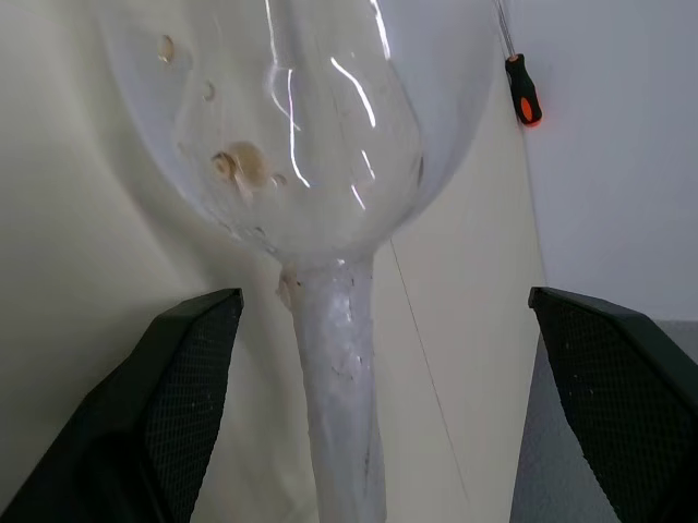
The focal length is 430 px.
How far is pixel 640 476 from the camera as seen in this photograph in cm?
6.5

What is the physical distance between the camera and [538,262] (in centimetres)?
61.0

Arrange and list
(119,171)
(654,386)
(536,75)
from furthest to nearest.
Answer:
(536,75) > (119,171) > (654,386)

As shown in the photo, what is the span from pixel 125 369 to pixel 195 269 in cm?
4.0

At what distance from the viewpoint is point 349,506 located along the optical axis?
3.89 inches

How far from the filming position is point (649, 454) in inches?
2.49

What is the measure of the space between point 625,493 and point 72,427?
0.085 metres

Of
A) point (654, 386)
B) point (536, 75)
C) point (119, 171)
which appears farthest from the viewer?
point (536, 75)

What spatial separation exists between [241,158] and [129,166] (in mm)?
24

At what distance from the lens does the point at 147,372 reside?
63 mm

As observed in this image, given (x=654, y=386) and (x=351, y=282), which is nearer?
(x=654, y=386)

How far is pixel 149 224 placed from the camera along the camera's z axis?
93 mm

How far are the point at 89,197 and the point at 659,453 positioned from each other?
106 millimetres

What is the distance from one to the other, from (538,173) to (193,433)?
572mm

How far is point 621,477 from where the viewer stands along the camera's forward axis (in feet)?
0.227

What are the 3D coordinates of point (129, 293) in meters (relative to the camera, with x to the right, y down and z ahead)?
(-0.044, 0.007, 0.089)

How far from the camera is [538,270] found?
607 millimetres

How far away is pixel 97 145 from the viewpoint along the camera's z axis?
0.085m

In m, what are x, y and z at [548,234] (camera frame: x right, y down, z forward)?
(0.285, -0.037, 0.583)

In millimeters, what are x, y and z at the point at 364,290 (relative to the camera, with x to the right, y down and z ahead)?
(5, 6, 97)

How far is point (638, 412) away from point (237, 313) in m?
0.076

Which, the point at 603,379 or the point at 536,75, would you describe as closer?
the point at 603,379

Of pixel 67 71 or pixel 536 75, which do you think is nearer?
pixel 67 71
